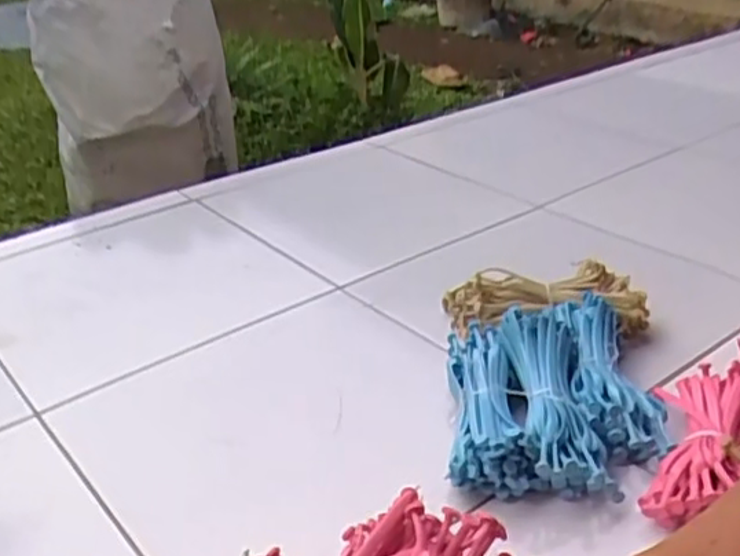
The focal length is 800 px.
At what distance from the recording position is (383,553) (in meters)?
0.546

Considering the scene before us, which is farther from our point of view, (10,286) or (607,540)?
(10,286)

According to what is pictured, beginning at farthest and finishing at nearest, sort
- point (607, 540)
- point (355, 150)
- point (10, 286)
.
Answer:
point (355, 150)
point (10, 286)
point (607, 540)

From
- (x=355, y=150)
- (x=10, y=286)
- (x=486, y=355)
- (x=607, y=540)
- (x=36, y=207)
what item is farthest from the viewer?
(x=36, y=207)

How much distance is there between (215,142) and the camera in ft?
5.398

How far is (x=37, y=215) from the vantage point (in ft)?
6.220

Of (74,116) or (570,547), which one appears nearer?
(570,547)

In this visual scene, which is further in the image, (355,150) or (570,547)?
(355,150)

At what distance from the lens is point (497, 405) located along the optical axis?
0.718 metres

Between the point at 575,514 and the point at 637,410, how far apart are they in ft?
0.372

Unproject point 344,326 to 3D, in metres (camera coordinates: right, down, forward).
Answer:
(-0.030, 0.057, 0.927)

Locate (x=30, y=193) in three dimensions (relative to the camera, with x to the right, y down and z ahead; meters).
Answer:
(-0.837, -0.209, 1.973)

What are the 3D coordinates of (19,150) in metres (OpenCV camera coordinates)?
(-0.948, -0.345, 2.166)

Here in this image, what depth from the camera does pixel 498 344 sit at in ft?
2.576

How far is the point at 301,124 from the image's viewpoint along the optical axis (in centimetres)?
214.3

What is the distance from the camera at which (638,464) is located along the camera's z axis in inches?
28.05

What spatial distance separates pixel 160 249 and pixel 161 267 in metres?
0.038

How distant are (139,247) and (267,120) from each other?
1.046 m

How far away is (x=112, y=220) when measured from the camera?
1.208 m

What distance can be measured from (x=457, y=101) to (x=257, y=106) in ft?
2.791

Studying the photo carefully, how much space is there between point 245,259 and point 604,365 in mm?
522

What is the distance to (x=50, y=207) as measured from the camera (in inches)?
74.76

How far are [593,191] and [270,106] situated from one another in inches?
45.88
